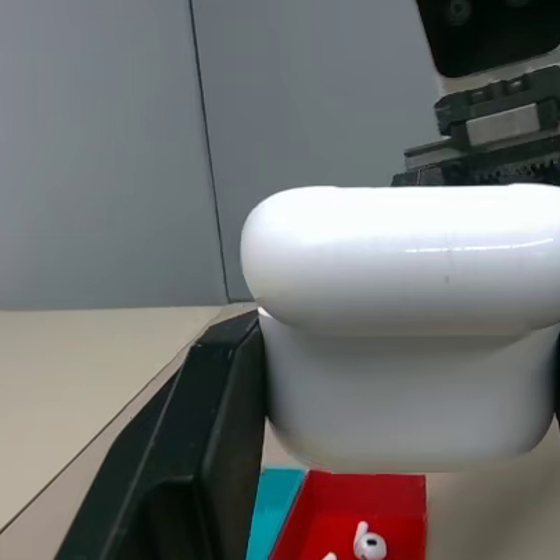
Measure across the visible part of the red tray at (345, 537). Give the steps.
True size ≈ 8.5 cm
Endpoints: (279, 536), (424, 539)
Apparent size = √((424 - 279)² + (539 - 536)²) = 145 px
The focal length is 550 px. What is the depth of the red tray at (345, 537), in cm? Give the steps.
Distance from the camera = focal length · true size / apparent size = 550 · 8.5 / 145 = 32.2 cm
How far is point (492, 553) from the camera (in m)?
0.300
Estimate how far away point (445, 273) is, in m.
0.071
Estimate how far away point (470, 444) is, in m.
0.090
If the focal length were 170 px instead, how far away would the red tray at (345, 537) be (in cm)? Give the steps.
Distance from the camera = focal length · true size / apparent size = 170 · 8.5 / 145 = 10.0 cm
